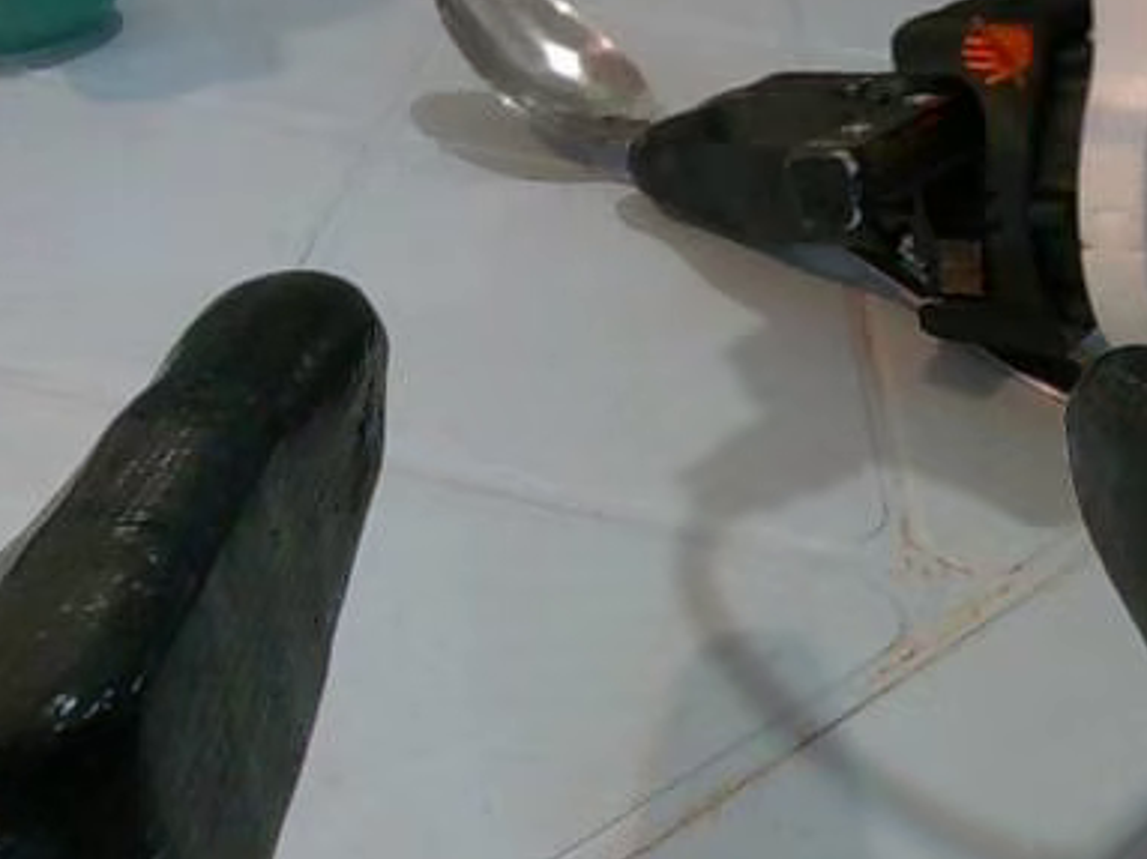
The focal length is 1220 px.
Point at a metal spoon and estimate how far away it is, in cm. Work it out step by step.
Position in the image: (561, 70)
Edges: (504, 100), (582, 21)
Apparent size = sqrt((582 - 504)**2 + (100 - 21)**2) = 111 px
Physical size ~ 2.7 cm
Distance from the camera = focal length * physical size / apparent size = 1220 * 2.7 / 111 = 29.7 cm
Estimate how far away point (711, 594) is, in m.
0.177
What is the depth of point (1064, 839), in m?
0.148
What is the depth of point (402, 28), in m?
0.358
